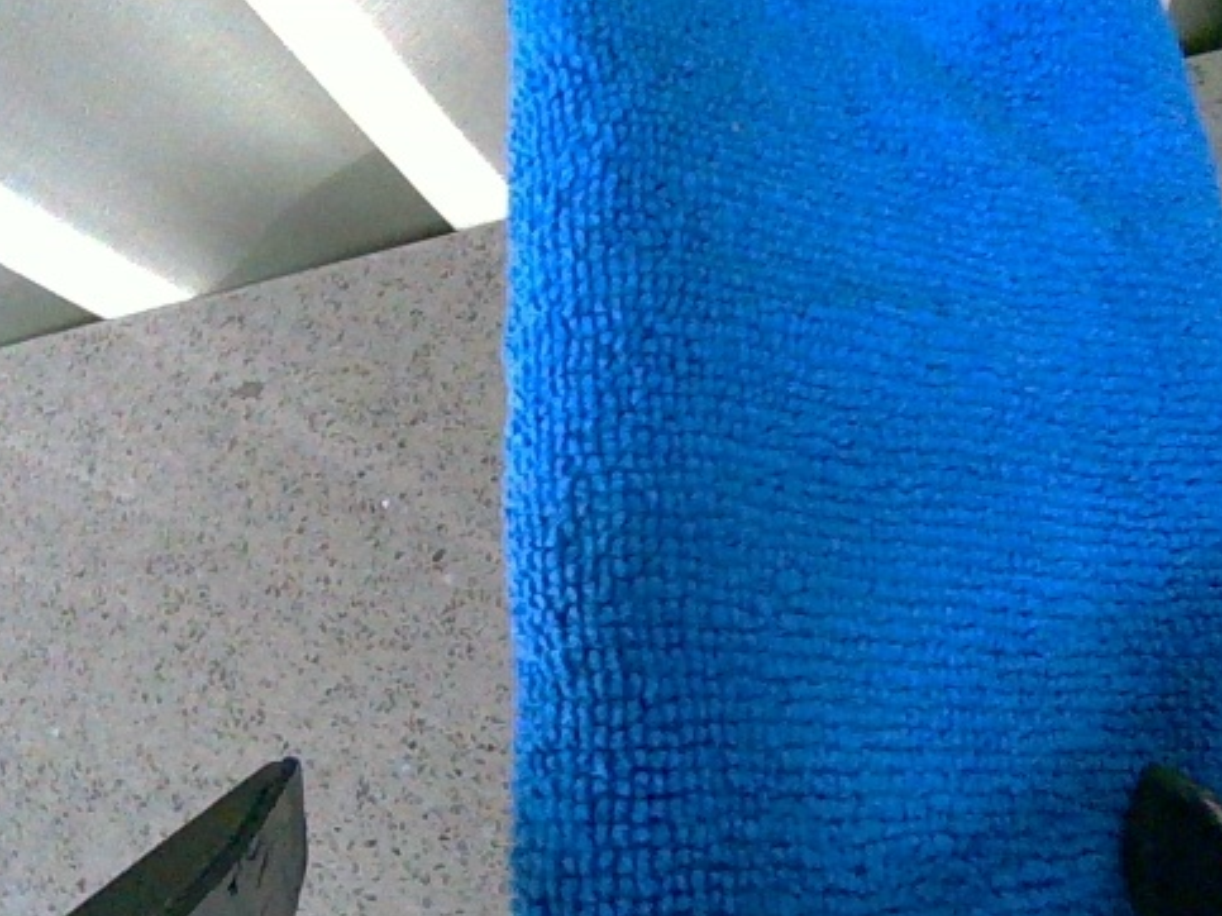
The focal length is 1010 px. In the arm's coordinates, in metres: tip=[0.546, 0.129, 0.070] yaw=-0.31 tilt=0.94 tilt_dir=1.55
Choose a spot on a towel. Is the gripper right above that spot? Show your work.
Towel: pixel (891, 552)
Where the gripper would land: (699, 804)
Error right in the image ≈ 0.021 m
Error up in the image ≈ 0.023 m
Image right, in the arm's axes = (cos(yaw), sin(yaw)) = (cos(-0.31), sin(-0.31)) = (0.952, -0.305)
Image up, in the arm's axes = (-sin(yaw), cos(yaw)) = (0.305, 0.952)
Move = error right * image right + error up * image up = 0.021 * (0.952, -0.305) + 0.023 * (0.305, 0.952) = (0.027, 0.015) m
Goal = tip + move = (0.546, 0.129) + (0.027, 0.015) = (0.573, 0.144) m
Length of the move = sqrt(0.027^2 + 0.015^2) = 0.031 m
Lined up (within 0.02 m)? 0.031 >= 0.02, so no
